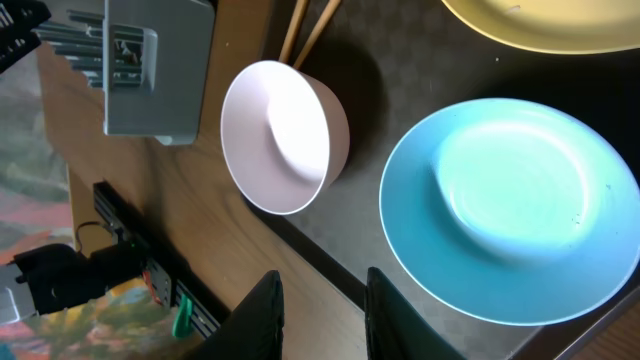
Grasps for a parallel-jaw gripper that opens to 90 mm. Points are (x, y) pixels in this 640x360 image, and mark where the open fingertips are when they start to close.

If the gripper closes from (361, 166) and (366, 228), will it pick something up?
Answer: No

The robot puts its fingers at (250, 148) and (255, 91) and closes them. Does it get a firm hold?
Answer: No

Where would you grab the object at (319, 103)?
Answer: [[294, 166], [295, 225]]

